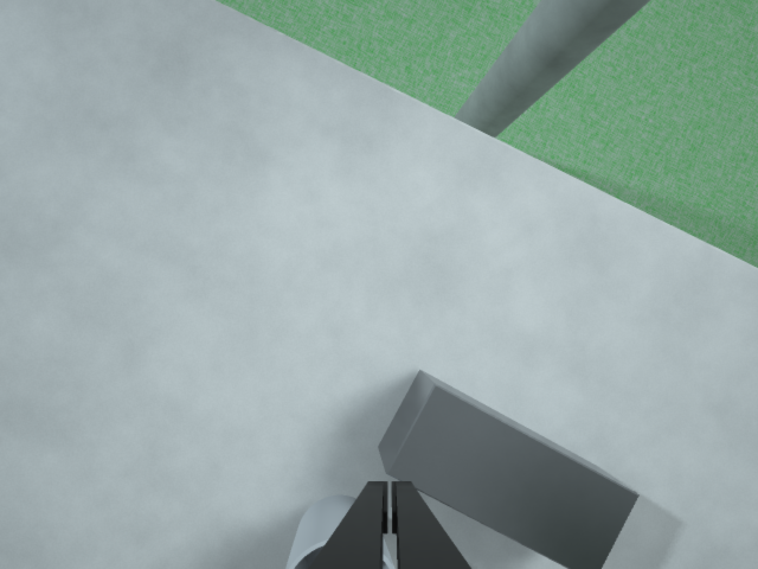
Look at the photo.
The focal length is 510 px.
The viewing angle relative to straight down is 5°.
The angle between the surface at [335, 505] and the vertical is 5°.
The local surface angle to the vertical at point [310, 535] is 4°.
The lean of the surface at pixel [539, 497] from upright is 90°.
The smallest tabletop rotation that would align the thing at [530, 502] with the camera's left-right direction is 29°.
